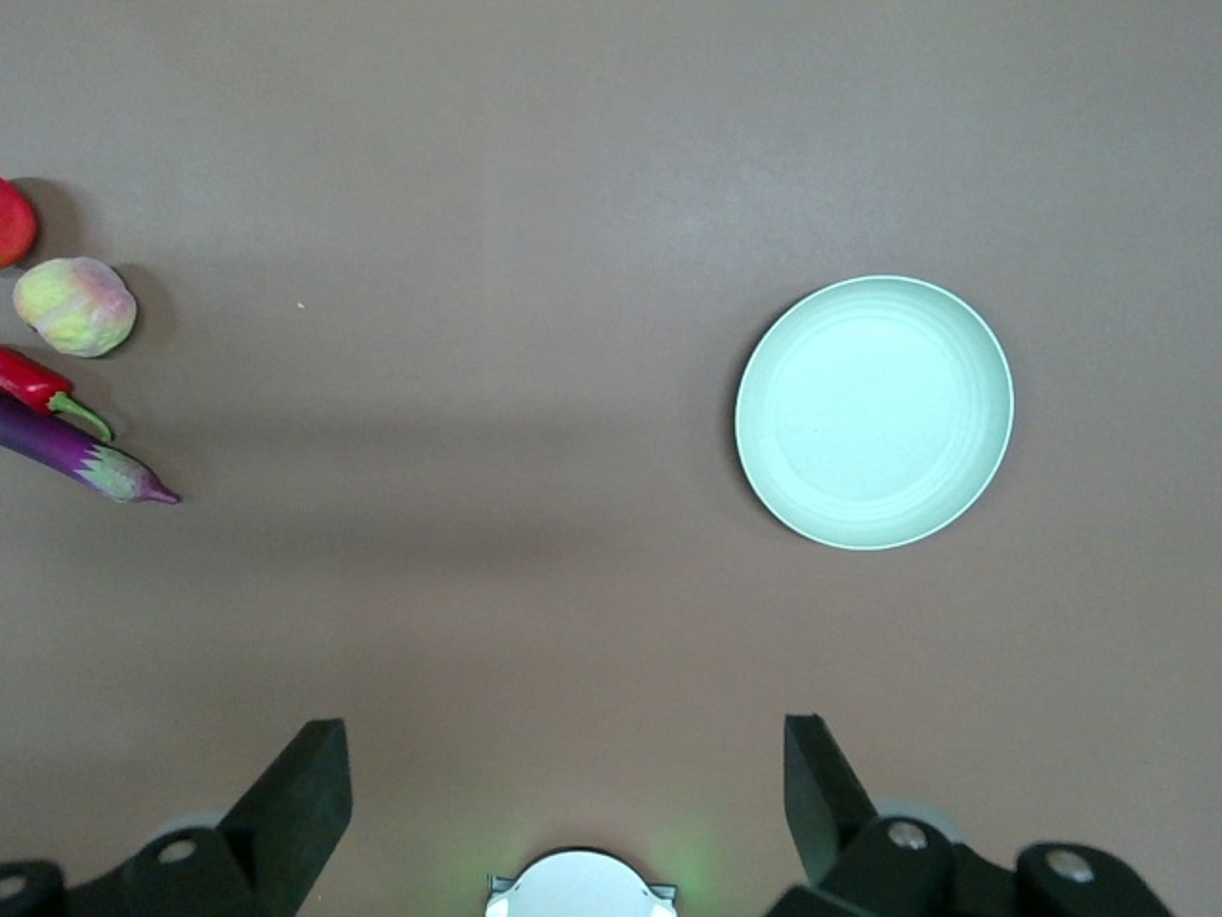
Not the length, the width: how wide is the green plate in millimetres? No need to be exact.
224 mm

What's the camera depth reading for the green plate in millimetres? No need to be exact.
610 mm

